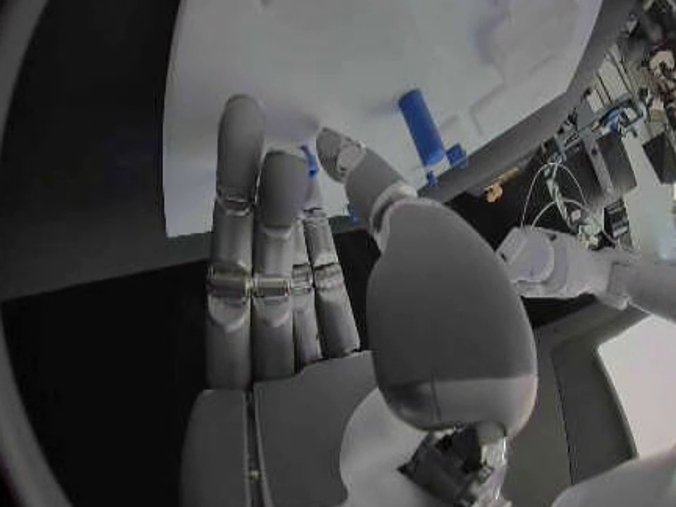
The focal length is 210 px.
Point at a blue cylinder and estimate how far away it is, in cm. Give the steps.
Location: (421, 127)
Endpoints: (408, 93), (436, 161)
Size in pixels = √((436 - 408)² + (161 - 93)²) = 74 px
Physical size ≈ 4.1 cm
Distance = focal length × physical size / size in pixels = 210 × 4.1 / 74 = 11.6 cm
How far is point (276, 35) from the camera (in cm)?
6.8
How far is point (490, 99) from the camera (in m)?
0.176
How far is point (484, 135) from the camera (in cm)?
26.8
